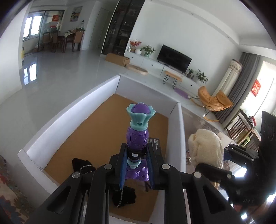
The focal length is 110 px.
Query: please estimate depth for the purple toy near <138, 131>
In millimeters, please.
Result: 107 millimeters
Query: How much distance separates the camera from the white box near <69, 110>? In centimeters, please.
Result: 23.8 centimeters
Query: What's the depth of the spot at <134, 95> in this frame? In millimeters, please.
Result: 498 millimeters
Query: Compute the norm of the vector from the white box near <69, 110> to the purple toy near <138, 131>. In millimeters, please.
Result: 221 millimeters
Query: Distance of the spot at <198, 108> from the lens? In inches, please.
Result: 85.0 inches
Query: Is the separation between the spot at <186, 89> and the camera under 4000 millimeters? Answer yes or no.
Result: yes
